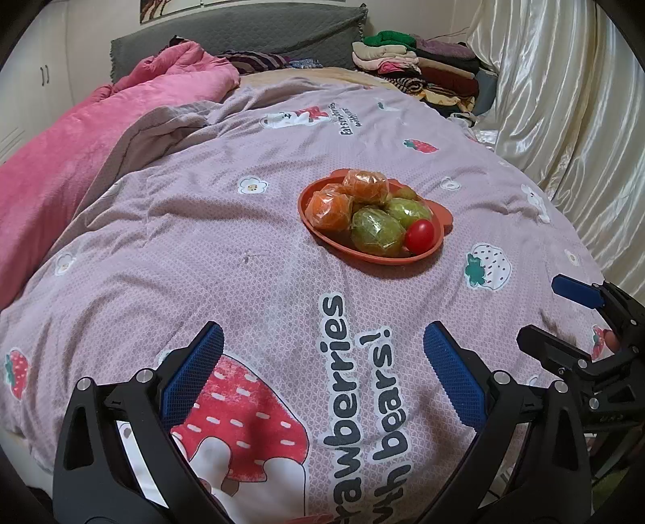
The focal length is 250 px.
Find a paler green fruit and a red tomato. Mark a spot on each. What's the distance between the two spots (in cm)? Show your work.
Paler green fruit: at (377, 233), depth ≈ 20.8 cm
Red tomato: at (419, 237), depth ≈ 20.7 cm
Difference in the image plane ≈ 3.9 cm
Depth difference = 20.8 - 20.7 = 0.1 cm
Total distance = √(difference in the image plane² + depth difference²) = √(3.9² + 0.1²) = 3.9 cm
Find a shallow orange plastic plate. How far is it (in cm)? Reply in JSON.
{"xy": [442, 221], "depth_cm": 24.1}
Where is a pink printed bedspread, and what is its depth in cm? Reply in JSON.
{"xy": [298, 424], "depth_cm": 13.3}
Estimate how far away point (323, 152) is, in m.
0.345
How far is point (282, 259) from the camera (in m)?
0.211
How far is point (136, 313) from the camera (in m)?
0.156
